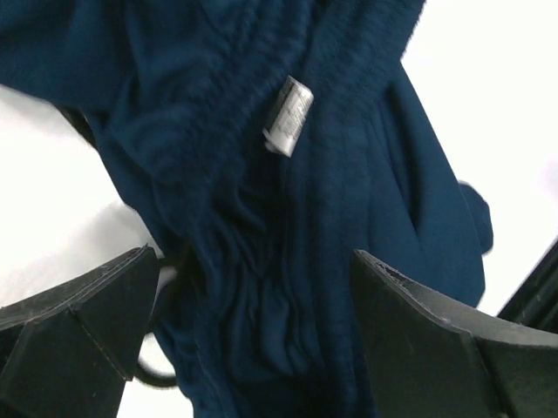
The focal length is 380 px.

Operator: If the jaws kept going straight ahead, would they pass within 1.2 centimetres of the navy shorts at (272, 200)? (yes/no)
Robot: no
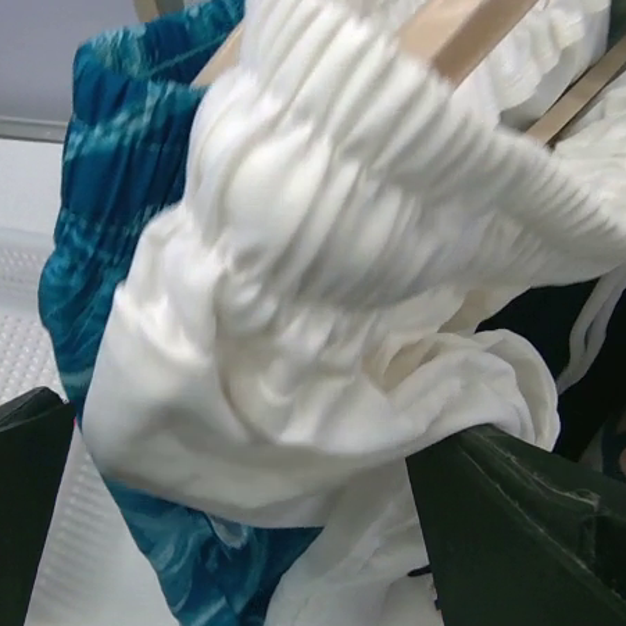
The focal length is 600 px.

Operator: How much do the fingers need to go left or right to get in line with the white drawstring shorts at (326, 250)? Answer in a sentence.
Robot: The side-to-side move that centers the gripper on the white drawstring shorts at (326, 250) is 1.4 centimetres right.
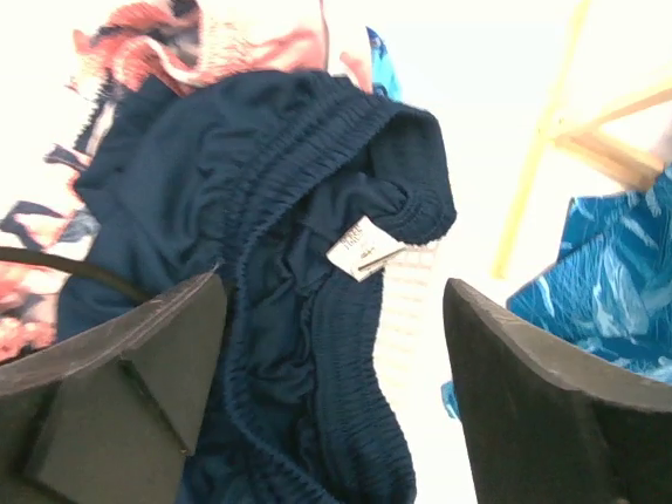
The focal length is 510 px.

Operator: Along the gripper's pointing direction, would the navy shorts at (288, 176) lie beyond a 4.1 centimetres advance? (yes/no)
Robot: yes
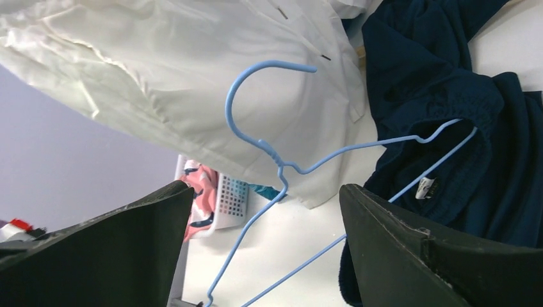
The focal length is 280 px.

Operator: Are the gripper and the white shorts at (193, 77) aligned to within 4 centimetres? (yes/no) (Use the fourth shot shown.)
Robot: no
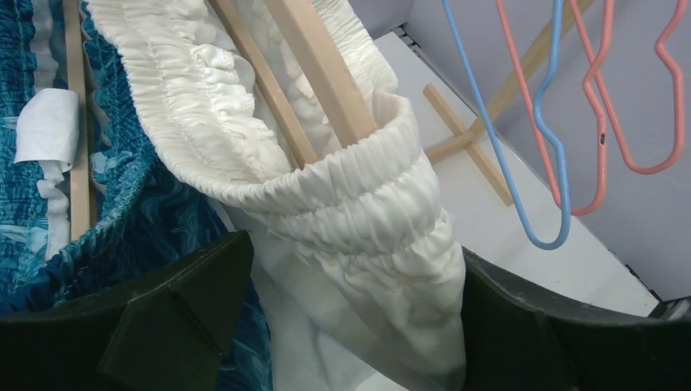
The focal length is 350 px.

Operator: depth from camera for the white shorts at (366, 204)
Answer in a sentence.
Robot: Along the camera's viewing axis, the white shorts at (366, 204) are 8.2 centimetres out.
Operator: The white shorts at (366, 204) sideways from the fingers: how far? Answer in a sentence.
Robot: Measured sideways from the fingers, the position of the white shorts at (366, 204) is 0.9 centimetres right.
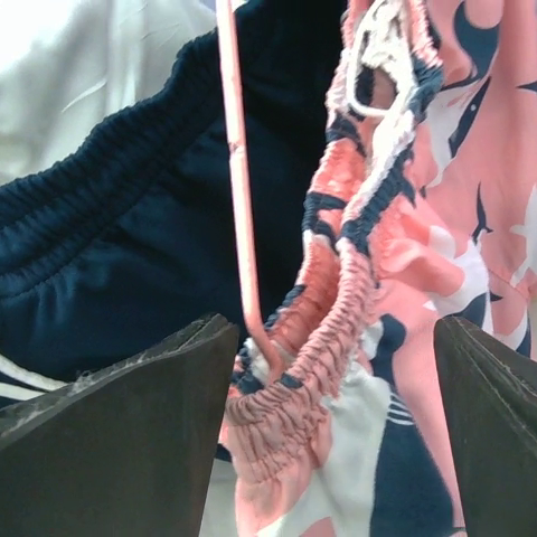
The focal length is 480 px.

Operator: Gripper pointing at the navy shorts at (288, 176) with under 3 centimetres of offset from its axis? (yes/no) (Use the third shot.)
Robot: no
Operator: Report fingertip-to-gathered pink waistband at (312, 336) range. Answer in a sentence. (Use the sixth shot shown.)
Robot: The distance separating the gathered pink waistband at (312, 336) from the fingertips is 2.1 centimetres.
